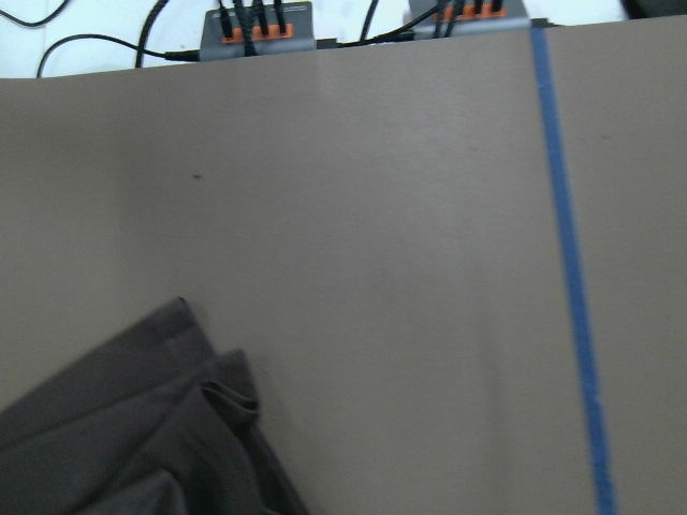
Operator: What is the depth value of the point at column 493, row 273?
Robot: 28.5 cm
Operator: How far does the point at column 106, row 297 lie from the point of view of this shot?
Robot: 28.7 cm
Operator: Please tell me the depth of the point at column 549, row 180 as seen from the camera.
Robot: 29.6 cm
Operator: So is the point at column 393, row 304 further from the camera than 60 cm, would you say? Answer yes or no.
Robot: no
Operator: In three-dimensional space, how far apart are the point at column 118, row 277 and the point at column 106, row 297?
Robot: 1.3 cm
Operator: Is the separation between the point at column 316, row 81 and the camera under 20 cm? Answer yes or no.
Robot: no
